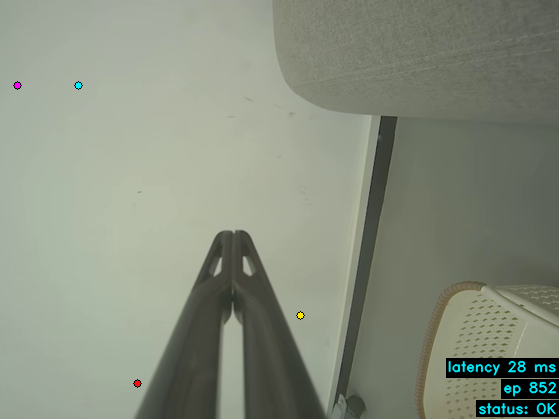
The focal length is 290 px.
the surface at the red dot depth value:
80.5 cm
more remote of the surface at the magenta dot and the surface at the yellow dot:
the surface at the yellow dot
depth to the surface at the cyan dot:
50.7 cm
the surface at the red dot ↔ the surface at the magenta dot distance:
84.3 cm
